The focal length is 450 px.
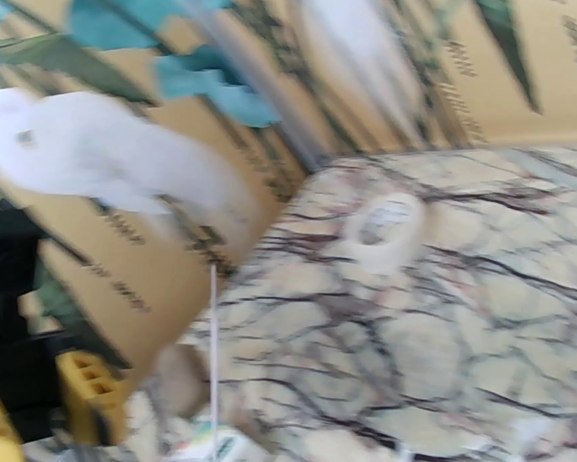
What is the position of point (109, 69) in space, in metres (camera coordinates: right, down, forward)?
(-0.313, -0.294, 0.727)

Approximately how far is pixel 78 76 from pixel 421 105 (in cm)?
58.3

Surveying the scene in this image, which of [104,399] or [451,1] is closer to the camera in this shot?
[104,399]

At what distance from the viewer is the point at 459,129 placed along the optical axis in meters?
0.666

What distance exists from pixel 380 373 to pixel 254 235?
1.660 ft

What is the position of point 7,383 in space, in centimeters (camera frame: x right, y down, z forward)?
(-16.1, 8.9, 21.4)

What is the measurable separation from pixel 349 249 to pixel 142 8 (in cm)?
58.3

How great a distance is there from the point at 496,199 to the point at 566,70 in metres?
0.201

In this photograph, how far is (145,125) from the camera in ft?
2.540

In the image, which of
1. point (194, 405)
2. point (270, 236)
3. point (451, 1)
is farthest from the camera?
point (270, 236)

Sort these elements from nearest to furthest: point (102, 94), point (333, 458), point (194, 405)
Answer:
1. point (333, 458)
2. point (194, 405)
3. point (102, 94)

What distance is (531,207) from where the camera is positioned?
0.486 metres

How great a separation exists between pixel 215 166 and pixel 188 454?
0.557 metres

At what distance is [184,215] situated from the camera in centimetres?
82.7

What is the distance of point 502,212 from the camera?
514 mm

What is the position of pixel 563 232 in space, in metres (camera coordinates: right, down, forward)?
(0.312, -0.002, 0.429)

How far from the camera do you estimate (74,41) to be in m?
0.684

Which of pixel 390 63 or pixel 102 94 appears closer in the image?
pixel 390 63

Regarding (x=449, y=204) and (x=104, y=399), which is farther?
(x=449, y=204)

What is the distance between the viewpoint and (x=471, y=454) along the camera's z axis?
0.328 m

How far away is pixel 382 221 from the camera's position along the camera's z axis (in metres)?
0.629

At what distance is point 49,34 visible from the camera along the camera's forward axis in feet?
2.150

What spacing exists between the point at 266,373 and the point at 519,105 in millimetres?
509
